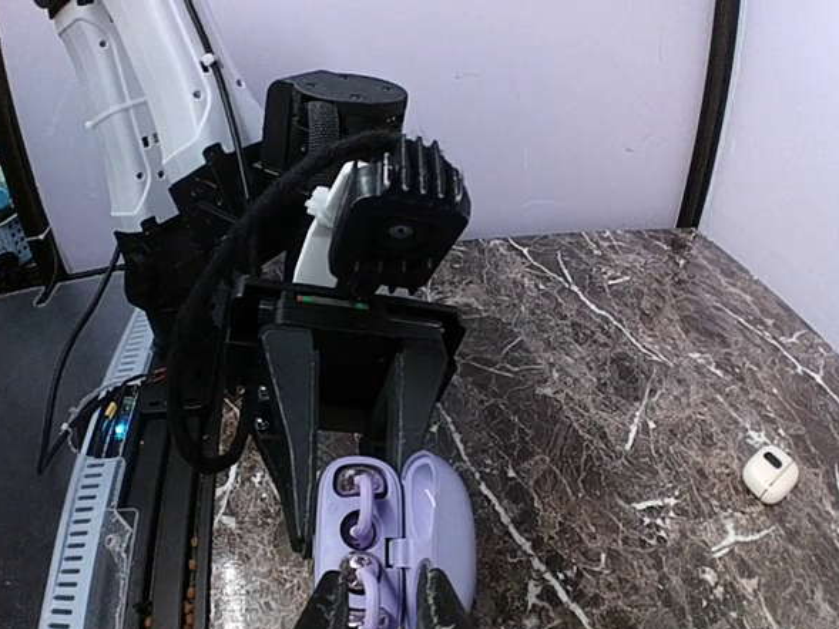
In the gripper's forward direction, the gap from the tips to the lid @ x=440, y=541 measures 3.2 cm.
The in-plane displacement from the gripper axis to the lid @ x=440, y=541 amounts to 1.7 cm to the right and 2.1 cm down.
